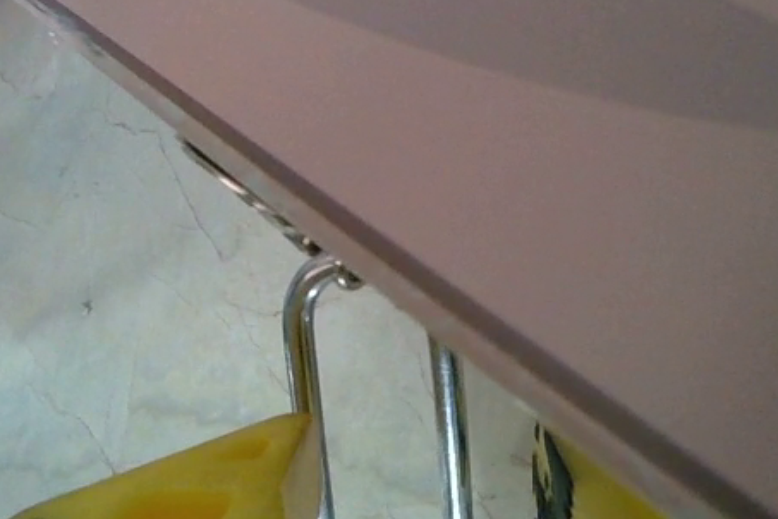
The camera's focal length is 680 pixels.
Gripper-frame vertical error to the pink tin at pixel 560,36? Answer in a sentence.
Aligning the fingers with the pink tin at pixel 560,36, as seen in the wrist camera, takes a vertical move of 62 millimetres up.
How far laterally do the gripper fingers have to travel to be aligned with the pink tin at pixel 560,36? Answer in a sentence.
Compared with the fingertips, the pink tin at pixel 560,36 sits off to the side by 8 millimetres right.
